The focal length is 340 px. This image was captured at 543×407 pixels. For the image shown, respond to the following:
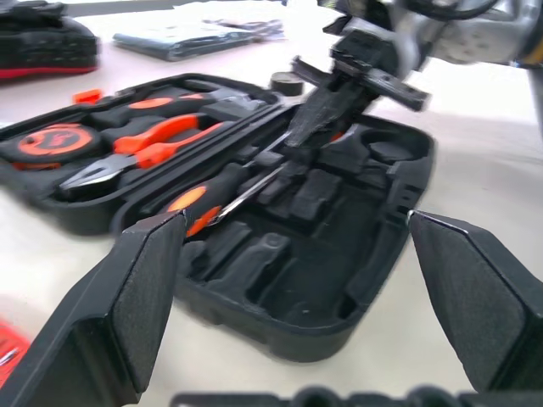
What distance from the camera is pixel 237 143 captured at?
26.0 cm

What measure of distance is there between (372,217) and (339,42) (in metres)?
0.130

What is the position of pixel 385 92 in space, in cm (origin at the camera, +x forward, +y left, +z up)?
(23.4, -8.1, 8.0)

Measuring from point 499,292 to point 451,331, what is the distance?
20 millimetres

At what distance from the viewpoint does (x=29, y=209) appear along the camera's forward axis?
0.718ft

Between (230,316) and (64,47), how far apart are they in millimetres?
466

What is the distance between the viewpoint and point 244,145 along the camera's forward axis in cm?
26.6

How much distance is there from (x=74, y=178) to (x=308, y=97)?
175mm

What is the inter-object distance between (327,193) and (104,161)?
0.151m

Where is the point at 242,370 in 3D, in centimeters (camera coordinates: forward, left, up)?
(14.5, 1.3, -7.2)

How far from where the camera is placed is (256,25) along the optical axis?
67.9 centimetres

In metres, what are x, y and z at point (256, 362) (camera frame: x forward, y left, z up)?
(0.149, 0.006, -0.070)

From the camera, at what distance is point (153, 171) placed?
0.708ft

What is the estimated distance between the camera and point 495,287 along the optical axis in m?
0.066

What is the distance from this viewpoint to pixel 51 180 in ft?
0.675

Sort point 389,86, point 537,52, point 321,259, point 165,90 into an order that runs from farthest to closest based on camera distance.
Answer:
point 165,90 > point 537,52 > point 389,86 > point 321,259

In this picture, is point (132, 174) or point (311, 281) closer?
point (311, 281)

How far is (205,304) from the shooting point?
149 millimetres

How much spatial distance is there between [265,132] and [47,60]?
0.341 m

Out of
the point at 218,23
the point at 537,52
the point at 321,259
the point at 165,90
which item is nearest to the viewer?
the point at 321,259

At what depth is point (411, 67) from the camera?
0.276m

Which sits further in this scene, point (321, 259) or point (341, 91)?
point (341, 91)

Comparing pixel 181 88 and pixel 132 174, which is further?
pixel 181 88
